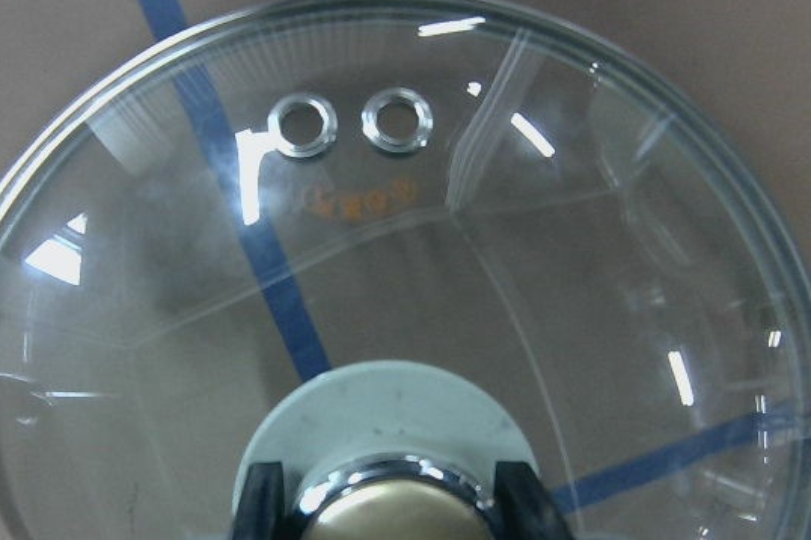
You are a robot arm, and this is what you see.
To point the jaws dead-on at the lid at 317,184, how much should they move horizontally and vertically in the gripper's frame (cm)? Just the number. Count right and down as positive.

[-1.9, -7.0]

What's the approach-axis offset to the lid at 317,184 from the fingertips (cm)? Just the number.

5.3

